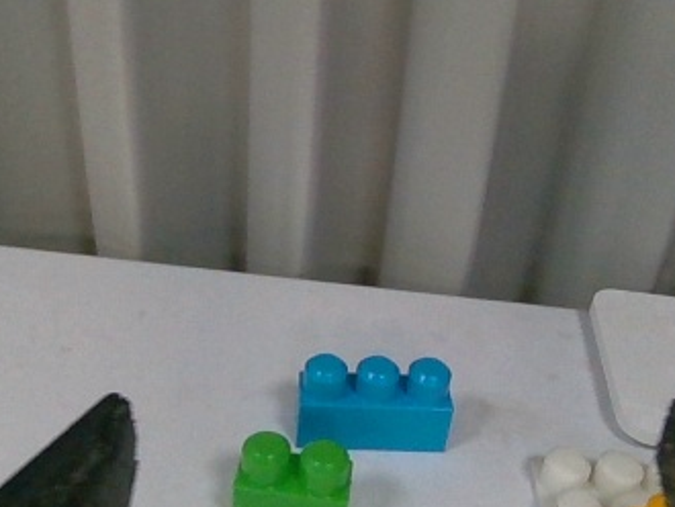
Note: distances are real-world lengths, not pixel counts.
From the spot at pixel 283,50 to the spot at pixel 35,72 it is 0.216 metres.
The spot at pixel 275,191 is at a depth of 0.691 metres.
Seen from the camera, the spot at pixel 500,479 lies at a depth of 0.508 metres.
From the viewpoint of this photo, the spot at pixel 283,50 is 0.625 metres away.
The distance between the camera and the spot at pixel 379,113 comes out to 0.679 metres.
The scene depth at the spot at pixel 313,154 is 0.667 metres.
